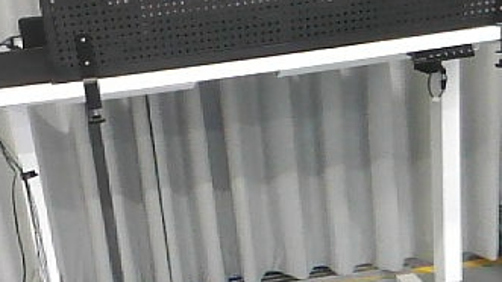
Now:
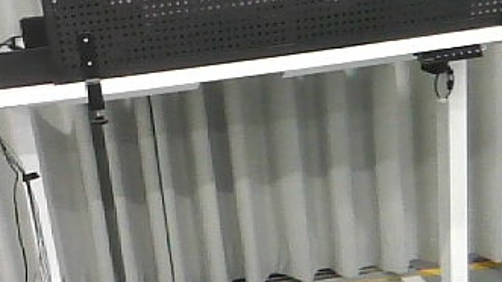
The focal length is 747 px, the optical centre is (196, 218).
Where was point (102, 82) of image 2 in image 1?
[99, 81]
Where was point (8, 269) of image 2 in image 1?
[6, 267]
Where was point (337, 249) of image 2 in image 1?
[332, 247]
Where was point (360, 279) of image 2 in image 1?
[355, 277]
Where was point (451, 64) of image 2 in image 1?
[444, 63]
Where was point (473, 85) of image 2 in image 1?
[466, 84]
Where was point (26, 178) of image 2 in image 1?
[24, 176]
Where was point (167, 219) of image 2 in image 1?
[164, 217]
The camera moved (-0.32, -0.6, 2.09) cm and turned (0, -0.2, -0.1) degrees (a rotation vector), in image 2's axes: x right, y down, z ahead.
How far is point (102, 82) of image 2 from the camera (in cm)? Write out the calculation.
Same point in image 1: (99, 81)
Lens distortion: small
Corrected for the turn = (99, 81) rotated by (0, 0.2, 0.1) degrees = (102, 81)
Disparity in y = 81 - 82 = -1 px, too small to triangulate
Depth by eye ≈ 147.7 cm
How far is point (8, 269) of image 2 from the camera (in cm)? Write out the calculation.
Same point in image 1: (6, 267)
Lens distortion: small
Corrected for the turn = (6, 267) rotated by (0, 0.2, 0.1) degrees = (9, 267)
Disparity in y = 267 - 269 = -2 px, too small to triangulate
Depth by eye ≈ 231.9 cm
